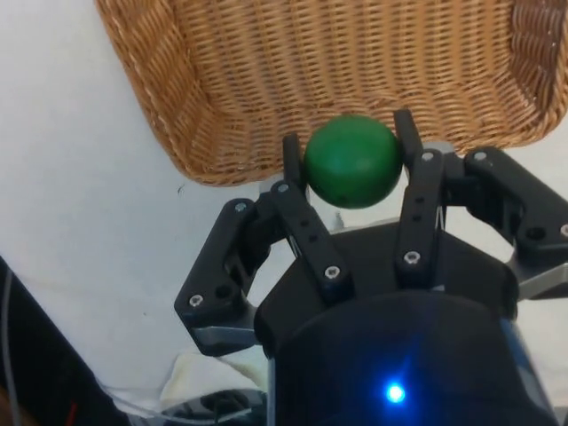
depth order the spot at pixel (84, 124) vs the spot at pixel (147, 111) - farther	spot at pixel (84, 124)
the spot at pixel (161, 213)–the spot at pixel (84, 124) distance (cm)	11.4
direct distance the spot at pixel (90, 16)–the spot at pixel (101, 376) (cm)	51.7
